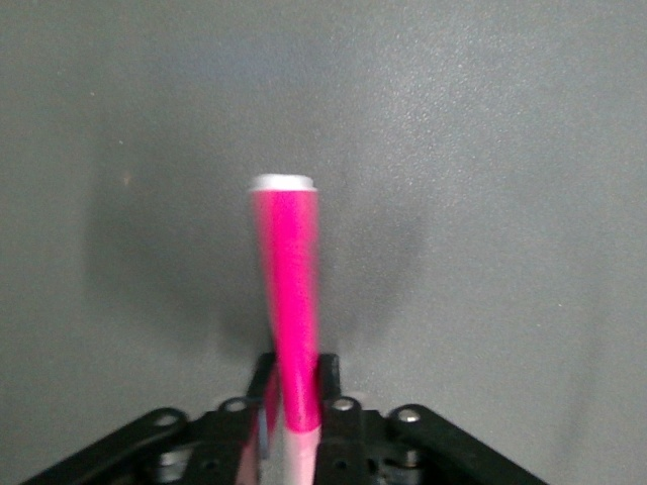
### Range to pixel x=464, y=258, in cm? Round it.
Maybe 16 cm.

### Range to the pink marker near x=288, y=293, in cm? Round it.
Maybe 14 cm.

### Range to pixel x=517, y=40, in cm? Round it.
Maybe 15 cm.

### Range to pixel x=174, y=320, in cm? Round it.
Maybe 16 cm.

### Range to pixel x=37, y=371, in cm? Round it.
Maybe 16 cm.

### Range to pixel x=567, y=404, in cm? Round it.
Maybe 16 cm.

